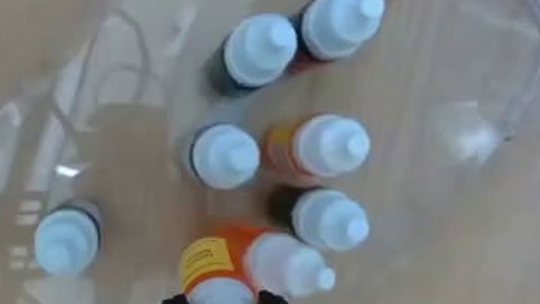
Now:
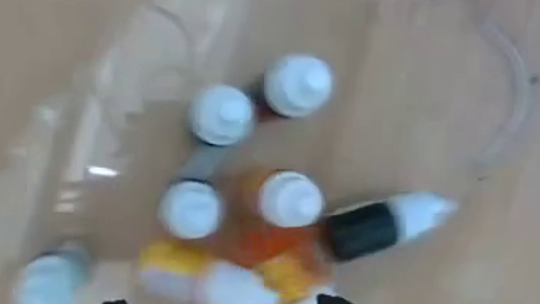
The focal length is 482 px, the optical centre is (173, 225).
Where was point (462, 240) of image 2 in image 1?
[487, 205]
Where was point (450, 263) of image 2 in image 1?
[475, 228]
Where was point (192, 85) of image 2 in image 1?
[215, 29]
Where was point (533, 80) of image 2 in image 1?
out of view
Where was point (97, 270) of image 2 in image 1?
[107, 233]
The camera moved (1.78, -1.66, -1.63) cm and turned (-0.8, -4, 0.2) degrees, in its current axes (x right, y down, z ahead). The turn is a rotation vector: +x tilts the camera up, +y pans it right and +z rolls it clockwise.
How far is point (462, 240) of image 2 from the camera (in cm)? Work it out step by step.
Match in image 1: (487, 205)
Lens distortion: small
Without the rotation = (487, 205) rotated by (0.8, 4, -0.2) degrees = (537, 196)
Parallax in x = 537 - 462 = 75 px
Pixels from centre = 537 - 173 = 364 px
Depth = (focal length * move right - pixels from centre * move ahead) / parallax = (482 * 1.78 - 364 * (-1.63)) / 75 = (857.96 - (-593.32)) / 75 = 1451.28 / 75 = 19.4 cm
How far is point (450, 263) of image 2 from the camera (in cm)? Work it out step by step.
Match in image 1: (475, 228)
Lens distortion: small
Without the rotation = (475, 228) rotated by (0.8, 4, -0.2) degrees = (524, 220)
Parallax in x = 524 - 450 = 74 px
Pixels from centre = 524 - 173 = 351 px
Depth = (focal length * move right - pixels from centre * move ahead) / parallax = (482 * 1.78 - 351 * (-1.63)) / 74 = (857.96 - (-572.13)) / 74 = 1430.09 / 74 = 19.3 cm
